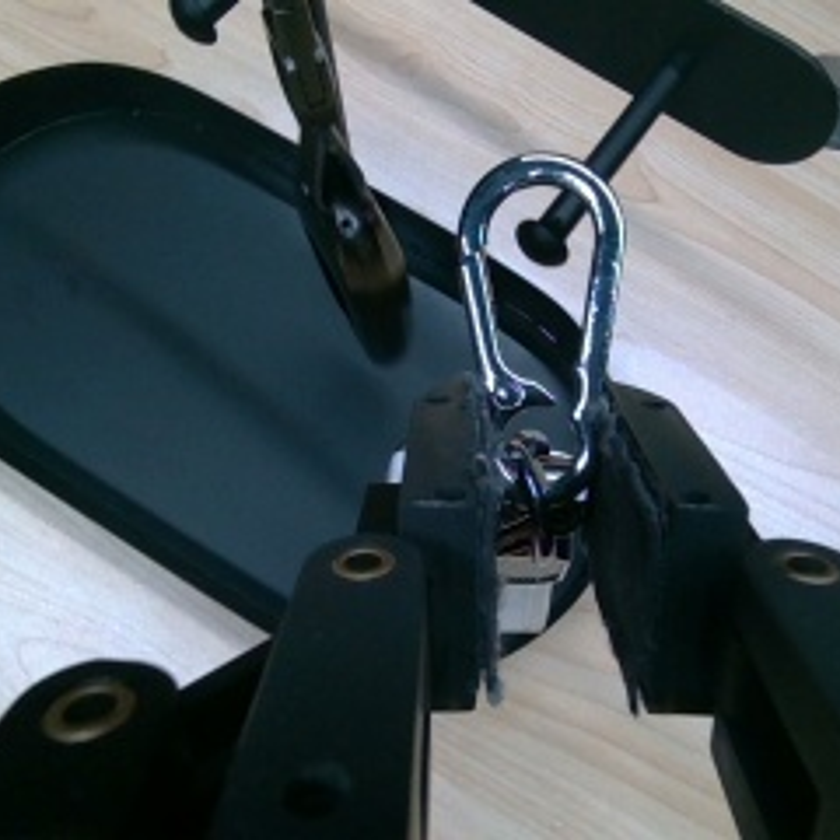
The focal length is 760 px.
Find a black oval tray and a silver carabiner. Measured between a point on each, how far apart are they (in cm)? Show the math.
Black oval tray: pixel (106, 316), depth: about 29.9 cm
Silver carabiner: pixel (516, 397), depth: about 11.4 cm
Gap across the image: about 15.6 cm
Depth gap = 29.9 - 11.4 = 18.5 cm
Straight-line distance = sqrt(gap across the image^2 + depth gap^2) = sqrt(15.6^2 + 18.5^2) = 24.2 cm
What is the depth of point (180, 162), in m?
0.315
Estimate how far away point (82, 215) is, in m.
0.308
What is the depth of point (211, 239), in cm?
30.8
